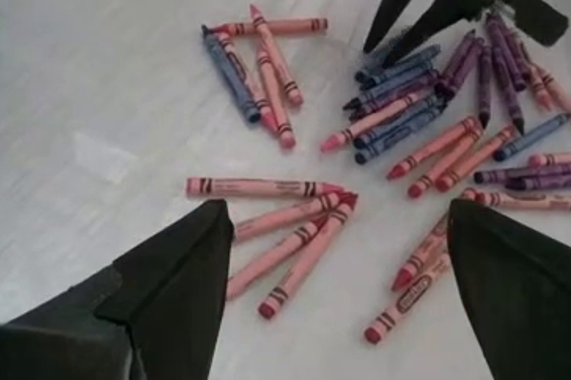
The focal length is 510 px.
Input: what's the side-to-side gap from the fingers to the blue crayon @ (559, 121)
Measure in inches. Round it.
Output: right 8 inches
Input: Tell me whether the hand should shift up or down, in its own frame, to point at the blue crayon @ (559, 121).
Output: down
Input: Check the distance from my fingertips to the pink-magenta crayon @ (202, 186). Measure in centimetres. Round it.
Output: 20 centimetres
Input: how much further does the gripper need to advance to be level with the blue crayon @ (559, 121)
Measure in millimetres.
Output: 290 millimetres
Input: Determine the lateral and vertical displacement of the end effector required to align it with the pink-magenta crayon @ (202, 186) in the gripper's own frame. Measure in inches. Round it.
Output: left 3 inches and down 3 inches
